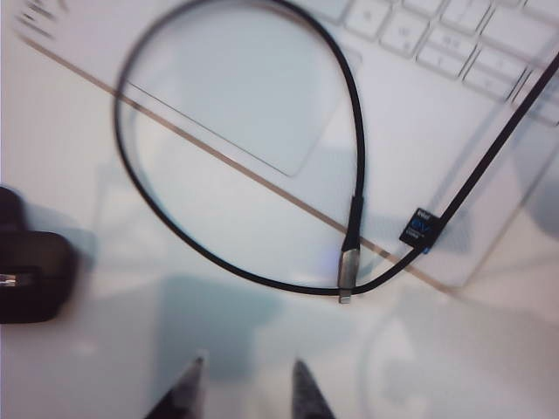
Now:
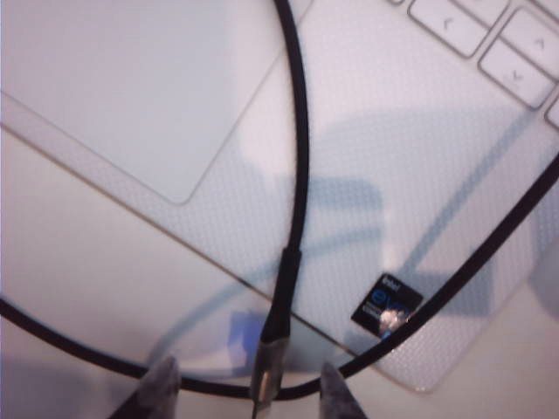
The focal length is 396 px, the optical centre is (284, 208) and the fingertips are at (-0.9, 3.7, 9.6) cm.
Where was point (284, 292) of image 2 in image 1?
[353, 221]
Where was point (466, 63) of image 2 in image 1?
[455, 81]
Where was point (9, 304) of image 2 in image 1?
[194, 241]
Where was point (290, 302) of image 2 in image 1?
[357, 227]
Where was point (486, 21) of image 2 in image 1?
[464, 55]
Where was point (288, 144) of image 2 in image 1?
[352, 137]
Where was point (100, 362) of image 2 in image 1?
[246, 276]
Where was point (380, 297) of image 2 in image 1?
[417, 224]
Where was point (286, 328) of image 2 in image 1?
[356, 242]
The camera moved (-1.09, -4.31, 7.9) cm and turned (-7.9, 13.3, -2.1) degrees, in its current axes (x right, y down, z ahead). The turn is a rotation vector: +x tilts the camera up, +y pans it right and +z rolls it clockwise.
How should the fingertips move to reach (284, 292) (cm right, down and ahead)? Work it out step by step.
Match in image 1: (353, 221)
Lens distortion: small
Corrected for the turn = (353, 221) rotated by (7.9, -13.3, 2.1) degrees = (261, 167)
Parallax in y = 167 - 292 = -125 px
Pixels from centre = 167 - 208 = -41 px
Depth = (focal length × move down - pixels from centre × move ahead) / parallax = (396 × (-4.31) - (-41) × 7.9) / (-125) = (-1706.76 - (-323.9)) / (-125) = -1382.86 / (-125) = 11.1 cm
Right of the camera = (x - centre x) × depth / focal length = (284 - 284) × 11.1 / 396 = 0.0 cm
Down from the camera = (y - centre y) × depth / focal length = (292 - 208) × 11.1 / 396 = 2.4 cm
From the fingertips = (right, down, depth) - fingertips = (0.0, 2.4, 11.1) - (-0.9, 3.7, 9.6) = (0.9, -1.3, 1.5) cm
Between the fingers? no
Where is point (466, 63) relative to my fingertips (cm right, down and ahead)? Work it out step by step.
Match in image 1: (455, 81)
Lens distortion: small
Corrected for the turn = (455, 81) rotated by (7.9, -13.3, 2.1) degrees = (365, 34)
Parallax in x = 365 - 466 = -101 px
Pixels from centre = 365 - 284 = 81 px
Depth = (focal length × move right - pixels from centre × move ahead) / parallax = (396 × (-1.09) - 81 × 7.9) / (-101) = (-431.64 - 639.9) / (-101) = -1071.54 / (-101) = 10.6 cm
Right of the camera = (x - centre x) × depth / focal length = (466 - 284) × 10.6 / 396 = 4.9 cm
Down from the camera = (y - centre y) × depth / focal length = (63 - 208) × 10.6 / 396 = -3.9 cm
From the fingertips = (right, down, depth) - fingertips = (4.9, -3.9, 10.6) - (-0.9, 3.7, 9.6) = (5.8, -7.6, 1.0) cm
Between the fingers? no
